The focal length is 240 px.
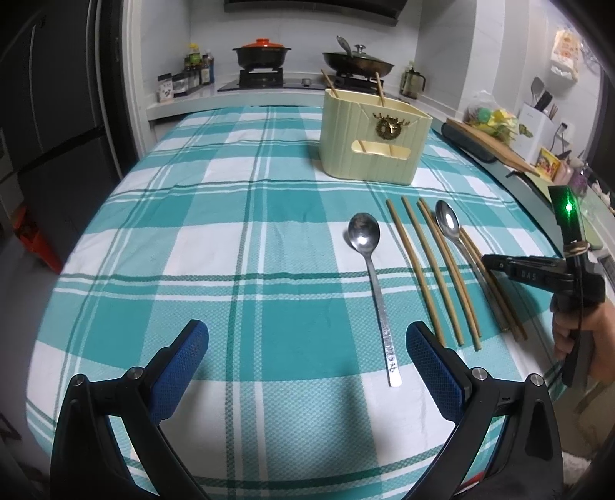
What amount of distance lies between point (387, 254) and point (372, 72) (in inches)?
36.67

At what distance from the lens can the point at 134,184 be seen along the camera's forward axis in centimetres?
31.8

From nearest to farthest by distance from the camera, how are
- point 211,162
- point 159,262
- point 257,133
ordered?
point 159,262 < point 211,162 < point 257,133

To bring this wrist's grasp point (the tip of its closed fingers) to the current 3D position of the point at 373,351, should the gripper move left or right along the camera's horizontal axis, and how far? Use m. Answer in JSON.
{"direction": "right", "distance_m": 0.053}

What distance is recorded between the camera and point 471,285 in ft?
0.733

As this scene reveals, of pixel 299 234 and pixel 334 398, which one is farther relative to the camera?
pixel 299 234

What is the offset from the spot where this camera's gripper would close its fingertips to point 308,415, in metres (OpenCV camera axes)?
(0.003, 0.074, 0.004)

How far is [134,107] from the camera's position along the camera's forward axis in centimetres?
50.5

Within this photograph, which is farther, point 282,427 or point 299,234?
point 299,234

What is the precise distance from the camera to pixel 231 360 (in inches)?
6.21

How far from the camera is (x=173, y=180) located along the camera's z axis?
0.324 metres

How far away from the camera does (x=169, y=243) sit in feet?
0.766

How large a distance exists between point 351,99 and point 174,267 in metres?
0.389

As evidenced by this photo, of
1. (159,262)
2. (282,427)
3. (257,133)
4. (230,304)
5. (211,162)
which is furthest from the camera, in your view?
(257,133)

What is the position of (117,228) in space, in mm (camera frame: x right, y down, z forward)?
(-251, -35, 243)

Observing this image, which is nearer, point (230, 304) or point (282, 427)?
point (282, 427)

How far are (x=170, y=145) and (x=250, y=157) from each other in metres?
0.232

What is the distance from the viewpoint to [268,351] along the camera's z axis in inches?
6.53

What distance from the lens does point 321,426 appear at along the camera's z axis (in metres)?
0.129

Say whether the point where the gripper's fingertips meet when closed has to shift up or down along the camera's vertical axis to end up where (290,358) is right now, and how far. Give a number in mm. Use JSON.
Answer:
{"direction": "down", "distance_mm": 42}

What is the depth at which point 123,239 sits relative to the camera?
23.1 cm

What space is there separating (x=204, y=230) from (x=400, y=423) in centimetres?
26.5

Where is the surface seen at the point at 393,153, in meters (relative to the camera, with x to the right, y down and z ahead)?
(0.134, -0.153, 0.319)

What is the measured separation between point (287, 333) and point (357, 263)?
101 mm

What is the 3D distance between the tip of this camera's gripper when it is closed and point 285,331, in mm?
57

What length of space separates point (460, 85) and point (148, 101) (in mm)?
1259

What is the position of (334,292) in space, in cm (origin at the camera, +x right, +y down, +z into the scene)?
(2.6, 3.4, 20.8)
